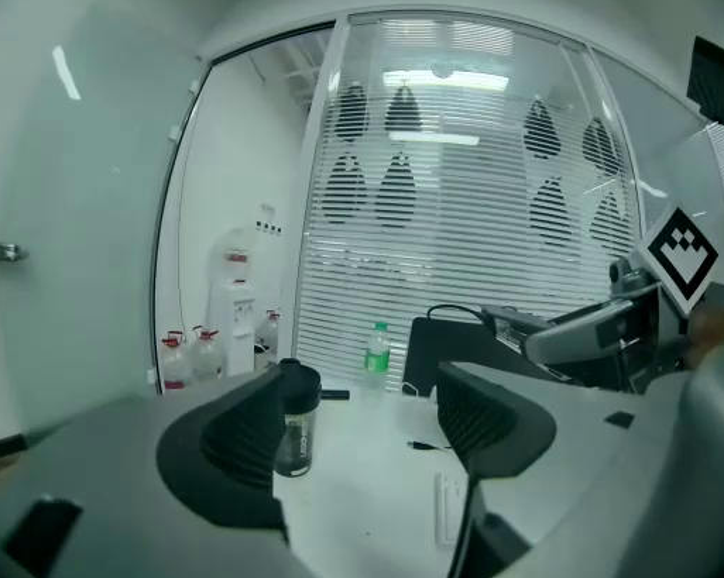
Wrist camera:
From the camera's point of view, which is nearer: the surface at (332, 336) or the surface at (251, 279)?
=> That's the surface at (332, 336).
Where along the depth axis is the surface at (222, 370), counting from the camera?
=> Looks like 150.1cm.
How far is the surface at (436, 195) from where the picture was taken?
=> Roughly 60.6cm.
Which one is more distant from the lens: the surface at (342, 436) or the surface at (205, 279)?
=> the surface at (205, 279)
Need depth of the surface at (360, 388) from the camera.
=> 62.6cm.
